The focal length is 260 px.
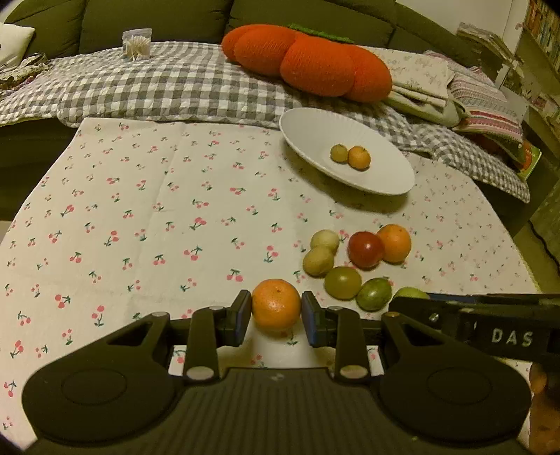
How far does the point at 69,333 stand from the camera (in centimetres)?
14.1

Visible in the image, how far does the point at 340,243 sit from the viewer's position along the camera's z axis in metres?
0.262

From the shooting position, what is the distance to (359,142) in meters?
0.395

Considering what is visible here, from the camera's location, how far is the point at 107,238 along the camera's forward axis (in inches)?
8.08

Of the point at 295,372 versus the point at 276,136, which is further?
the point at 276,136

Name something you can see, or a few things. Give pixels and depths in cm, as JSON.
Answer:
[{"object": "orange", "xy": [276, 310], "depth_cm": 14.8}, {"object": "cherry-print tablecloth", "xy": [139, 217], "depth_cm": 23.0}]

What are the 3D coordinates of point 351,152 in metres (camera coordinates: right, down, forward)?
(0.108, -0.119, 0.353)

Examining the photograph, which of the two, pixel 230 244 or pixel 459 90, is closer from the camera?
pixel 230 244

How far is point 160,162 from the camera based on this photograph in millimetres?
291

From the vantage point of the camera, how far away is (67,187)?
0.756ft

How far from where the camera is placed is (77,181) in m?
0.240

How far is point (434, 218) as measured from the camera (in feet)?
1.101

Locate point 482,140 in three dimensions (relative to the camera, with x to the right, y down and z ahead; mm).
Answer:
(637, -292, 577)

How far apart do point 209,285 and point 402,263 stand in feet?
0.661

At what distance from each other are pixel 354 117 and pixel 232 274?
0.370 meters

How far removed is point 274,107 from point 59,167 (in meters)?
0.334

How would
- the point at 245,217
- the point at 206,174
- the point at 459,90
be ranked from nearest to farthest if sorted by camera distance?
the point at 245,217, the point at 206,174, the point at 459,90

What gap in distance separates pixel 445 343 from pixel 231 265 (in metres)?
0.180
